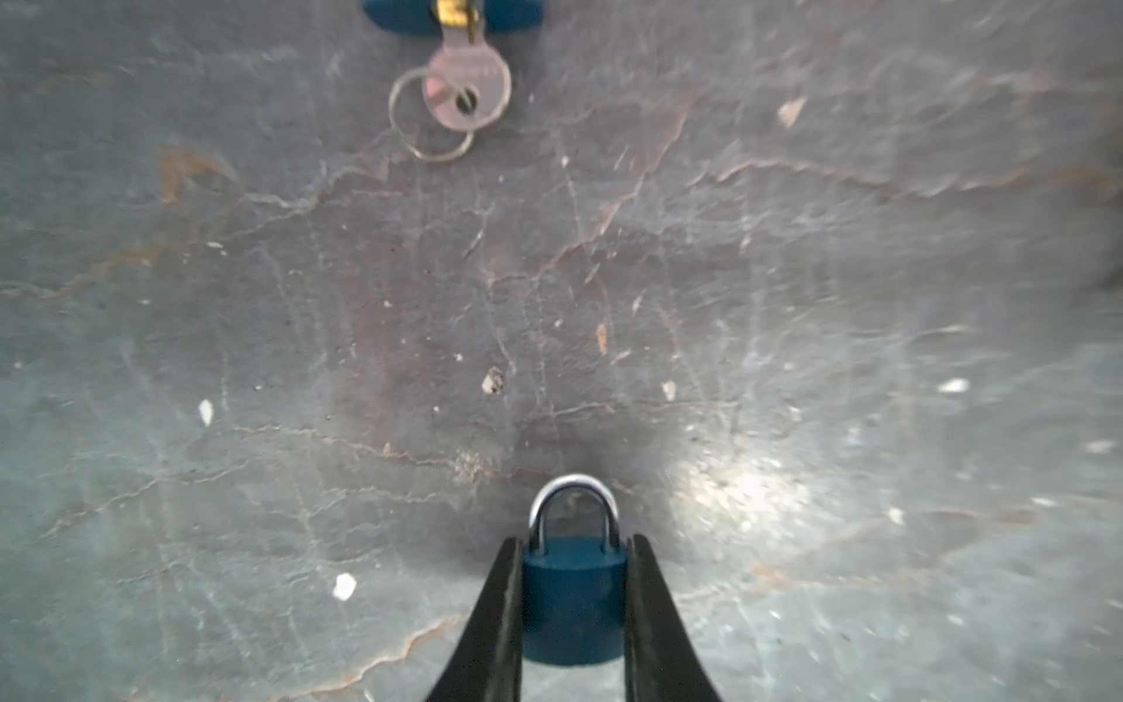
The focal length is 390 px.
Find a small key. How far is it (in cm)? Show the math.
Location: (465, 59)
Opposite edges: (423, 90), (498, 53)
Apparent size = √((498 - 423)² + (90 - 53)²) = 84 px
Physical size ≈ 1.8 cm
Depth = focal length · physical size / apparent size = 390 · 1.8 / 84 = 8.4 cm
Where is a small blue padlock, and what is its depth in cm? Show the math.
Location: (575, 568)
Opposite edges: (523, 570), (626, 570)
Apparent size = 626 - 523 = 103 px
Physical size ≈ 2.2 cm
Depth = focal length · physical size / apparent size = 390 · 2.2 / 103 = 8.3 cm
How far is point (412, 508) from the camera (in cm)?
11.0
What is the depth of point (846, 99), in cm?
9.1
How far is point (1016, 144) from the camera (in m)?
0.091
